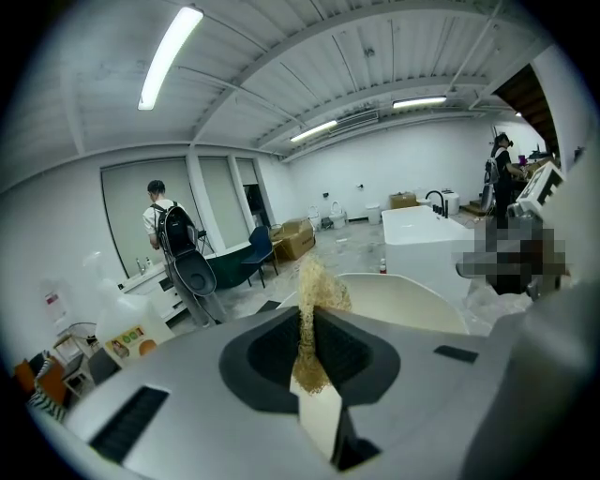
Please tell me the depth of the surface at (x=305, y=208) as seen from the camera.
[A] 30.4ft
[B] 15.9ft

[B]

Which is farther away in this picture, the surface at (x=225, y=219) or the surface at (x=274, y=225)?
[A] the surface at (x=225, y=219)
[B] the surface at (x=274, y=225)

[B]

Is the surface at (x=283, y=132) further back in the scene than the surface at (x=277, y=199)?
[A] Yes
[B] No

[B]

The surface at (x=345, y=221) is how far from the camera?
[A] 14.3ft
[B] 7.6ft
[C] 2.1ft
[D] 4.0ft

[A]

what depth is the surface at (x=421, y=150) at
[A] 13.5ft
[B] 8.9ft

[B]

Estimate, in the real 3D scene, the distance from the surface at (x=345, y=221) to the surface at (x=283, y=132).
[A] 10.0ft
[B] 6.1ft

[A]

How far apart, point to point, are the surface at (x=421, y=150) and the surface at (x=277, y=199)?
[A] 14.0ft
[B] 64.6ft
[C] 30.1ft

[A]

